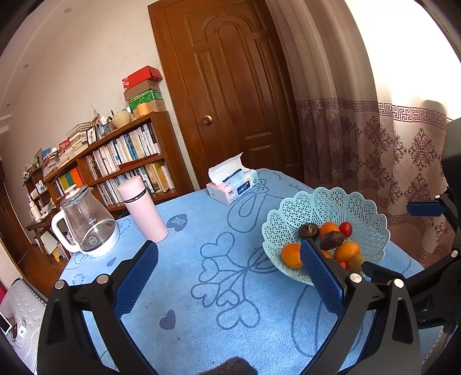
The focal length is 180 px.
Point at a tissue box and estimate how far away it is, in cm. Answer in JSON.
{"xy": [239, 184], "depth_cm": 47.9}
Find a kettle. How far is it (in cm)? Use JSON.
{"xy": [95, 232], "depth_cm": 37.7}
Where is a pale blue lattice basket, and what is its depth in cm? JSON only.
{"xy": [324, 204], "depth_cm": 32.0}
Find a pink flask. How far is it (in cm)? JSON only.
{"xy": [133, 191], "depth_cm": 34.2}
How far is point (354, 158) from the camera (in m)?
0.74
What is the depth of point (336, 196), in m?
0.31
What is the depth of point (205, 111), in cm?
110.3
